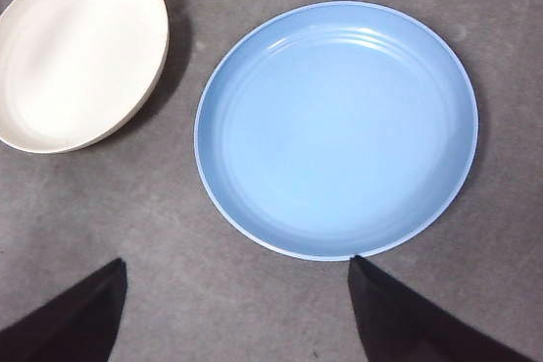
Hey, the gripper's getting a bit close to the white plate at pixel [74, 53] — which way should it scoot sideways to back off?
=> right
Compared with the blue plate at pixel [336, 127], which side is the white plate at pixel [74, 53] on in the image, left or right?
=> left
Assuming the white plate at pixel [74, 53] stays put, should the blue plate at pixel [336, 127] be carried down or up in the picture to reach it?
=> up
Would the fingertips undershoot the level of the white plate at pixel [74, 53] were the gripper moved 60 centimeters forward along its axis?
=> no
